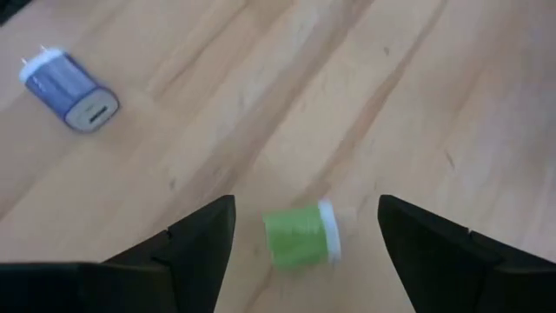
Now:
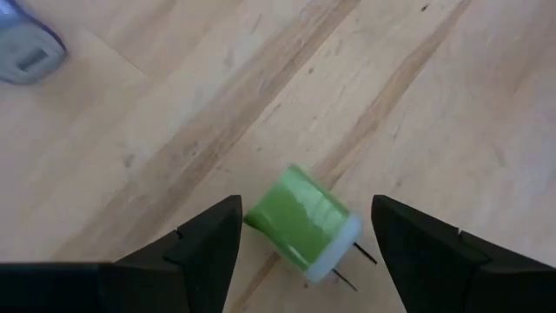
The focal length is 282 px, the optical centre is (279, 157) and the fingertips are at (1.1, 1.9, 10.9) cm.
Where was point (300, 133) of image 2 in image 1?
[299, 154]
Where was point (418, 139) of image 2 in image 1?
[387, 152]
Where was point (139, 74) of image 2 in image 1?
[173, 118]
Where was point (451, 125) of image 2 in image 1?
[411, 139]
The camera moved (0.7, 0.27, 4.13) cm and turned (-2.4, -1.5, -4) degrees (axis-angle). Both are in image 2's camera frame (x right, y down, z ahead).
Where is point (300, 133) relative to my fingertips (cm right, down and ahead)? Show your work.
Same point in image 1: (299, 154)
Lens distortion: small
Corrected for the turn = (299, 154) rotated by (2.4, 1.5, 4) degrees = (307, 144)
Shift in y = 144 − 133 = 11 px
Pixels from centre = 144 − 157 = -13 px
Depth = (focal length × move down − pixels from centre × move ahead) ÷ shift = (282 × 0.27 − (-13) × 4.13) ÷ 11 = (76.14 − (-53.69)) ÷ 11 = 129.83 ÷ 11 = 11.8 cm
Right of the camera = (x − centre x) × depth ÷ focal length = (300 − 279) × 11.8 ÷ 282 = 0.9 cm
Down from the camera = (y − centre y) × depth ÷ focal length = (133 − 157) × 11.8 ÷ 282 = -1.0 cm
From the fingertips = (right, down, depth) − fingertips = (0.9, -1.0, 11.8) − (1.1, 1.9, 10.9) = (-0.2, -2.9, 0.9) cm
Would the fingertips close on that exact spot? no
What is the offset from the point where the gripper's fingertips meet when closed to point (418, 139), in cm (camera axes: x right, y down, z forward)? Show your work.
Same point in image 1: (387, 152)
Lens distortion: small
Corrected for the turn = (387, 152) rotated by (2.4, 1.5, 4) degrees = (396, 148)
Shift in x = 396 − 418 = -22 px
Pixels from centre = 396 − 279 = 117 px
Depth = (focal length × move right − pixels from centre × move ahead) ÷ shift = (282 × 0.7 − 117 × 4.13) ÷ (-22) = (197.4 − 483.21) ÷ (-22) = -285.81 ÷ (-22) = 13.0 cm
Right of the camera = (x − centre x) × depth ÷ focal length = (418 − 279) × 13.0 ÷ 282 = 6.4 cm
Down from the camera = (y − centre y) × depth ÷ focal length = (139 − 157) × 13.0 ÷ 282 = -0.8 cm
From the fingertips = (right, down, depth) − fingertips = (6.4, -0.8, 13.0) − (1.1, 1.9, 10.9) = (5.3, -2.7, 2.1) cm
Would the fingertips close on that exact spot? no
